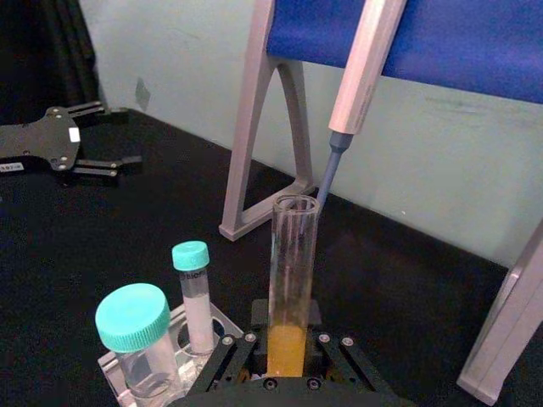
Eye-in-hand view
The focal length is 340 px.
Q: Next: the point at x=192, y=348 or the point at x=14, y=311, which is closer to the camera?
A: the point at x=192, y=348
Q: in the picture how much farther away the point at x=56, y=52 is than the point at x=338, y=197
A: 296mm
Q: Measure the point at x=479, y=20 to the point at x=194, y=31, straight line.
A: 470mm
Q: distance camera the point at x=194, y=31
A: 559mm
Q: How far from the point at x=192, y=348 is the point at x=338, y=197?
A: 329mm
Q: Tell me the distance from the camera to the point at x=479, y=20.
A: 208mm
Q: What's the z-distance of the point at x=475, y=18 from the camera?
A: 209mm
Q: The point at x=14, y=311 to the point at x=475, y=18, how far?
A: 443mm
